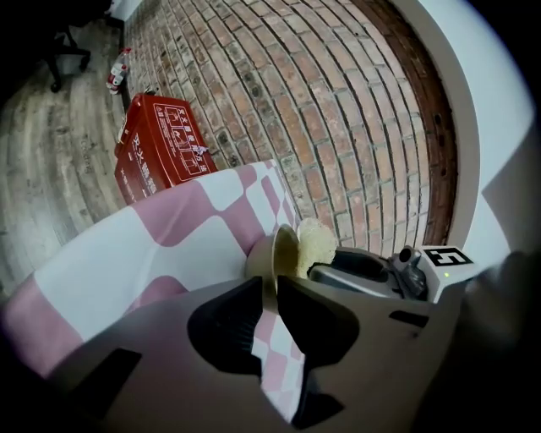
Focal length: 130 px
The spot at (241, 134) lies at a distance from the sponge located at (316, 244) of about 43.3 centimeters.
In the depth comparison of the spot at (259, 129) and the sponge located at (316, 244), the closer one is the sponge located at (316, 244).
Looking at the spot at (340, 192) and the spot at (333, 276), the camera sits closer to the spot at (333, 276).
